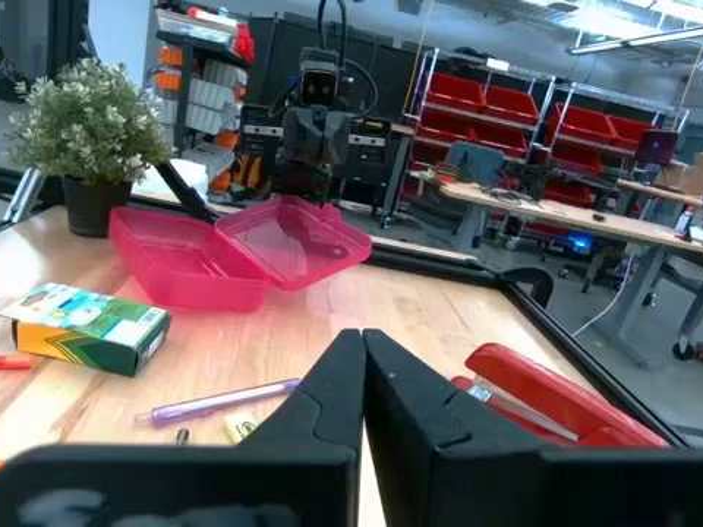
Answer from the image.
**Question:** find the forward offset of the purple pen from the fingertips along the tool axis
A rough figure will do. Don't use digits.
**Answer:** Twenty centimetres.

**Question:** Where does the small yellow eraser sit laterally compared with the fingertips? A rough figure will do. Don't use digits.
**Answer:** Six centimetres to the left.

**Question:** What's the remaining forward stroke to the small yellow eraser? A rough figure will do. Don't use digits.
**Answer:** Eighteen centimetres.

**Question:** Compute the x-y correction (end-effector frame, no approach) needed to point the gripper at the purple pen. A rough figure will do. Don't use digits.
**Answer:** Nine centimetres to the left; seventeen centimetres down.

